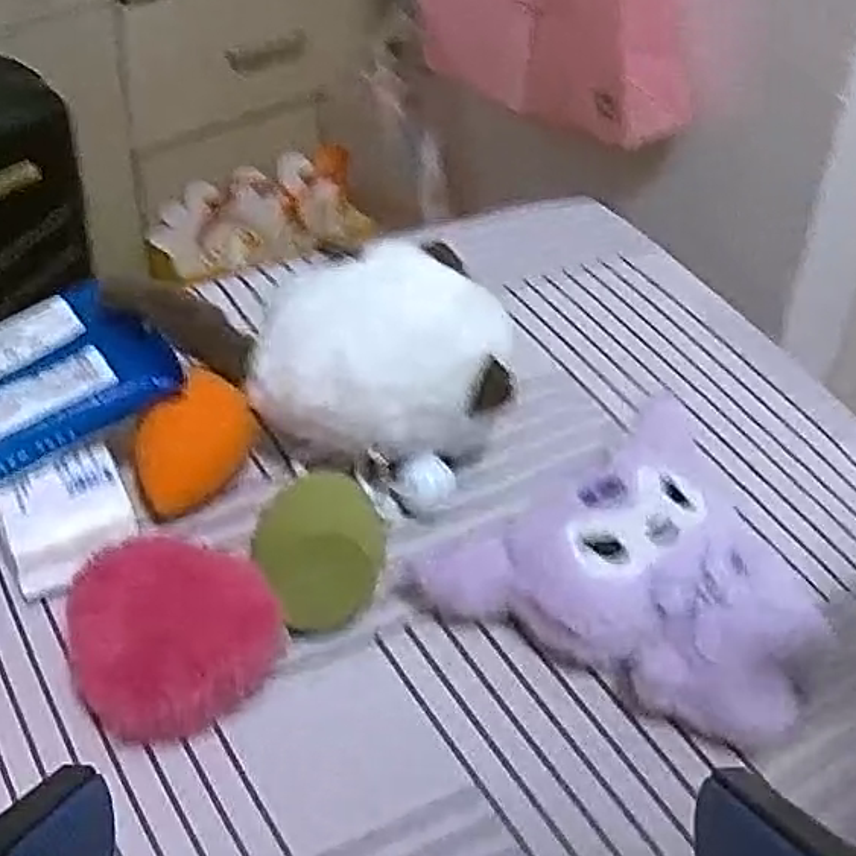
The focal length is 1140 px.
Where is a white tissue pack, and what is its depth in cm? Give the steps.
Position in the image: (70, 519)
Edges: (9, 553), (128, 485)
Size in the image = √((128 - 9)² + (553 - 485)²) = 137 px
True size ≈ 4.2 cm
Depth = focal length × true size / size in the image = 1140 × 4.2 / 137 = 34.9 cm
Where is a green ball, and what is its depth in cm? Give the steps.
Position in the image: (321, 549)
Edges: (291, 482), (358, 617)
Size in the image = √((358 - 291)² + (617 - 482)²) = 151 px
True size ≈ 4.3 cm
Depth = focal length × true size / size in the image = 1140 × 4.3 / 151 = 32.5 cm
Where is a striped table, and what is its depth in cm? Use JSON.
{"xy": [382, 800], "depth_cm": 29.1}
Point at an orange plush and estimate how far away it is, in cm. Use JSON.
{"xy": [195, 443], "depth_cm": 34.7}
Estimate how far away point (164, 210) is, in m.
1.253
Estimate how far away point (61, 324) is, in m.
0.366
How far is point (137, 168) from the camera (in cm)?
119.2
